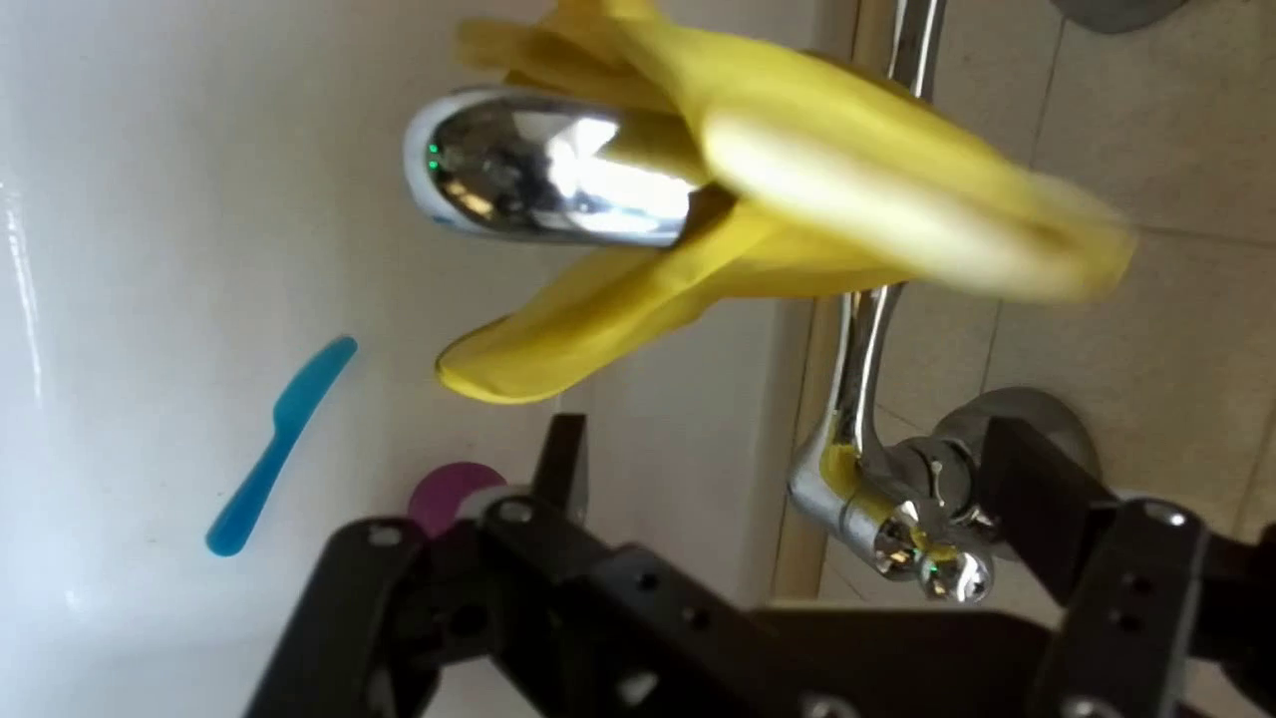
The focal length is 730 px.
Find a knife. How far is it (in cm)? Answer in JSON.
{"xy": [287, 428], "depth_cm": 49.5}
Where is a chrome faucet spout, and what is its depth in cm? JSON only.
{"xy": [559, 171], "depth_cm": 13.6}
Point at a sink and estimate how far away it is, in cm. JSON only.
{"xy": [179, 219], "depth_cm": 44.0}
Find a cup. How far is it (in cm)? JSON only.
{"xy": [446, 493], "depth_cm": 51.1}
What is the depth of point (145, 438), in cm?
46.8
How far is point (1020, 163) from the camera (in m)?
0.297
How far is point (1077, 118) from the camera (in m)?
0.274
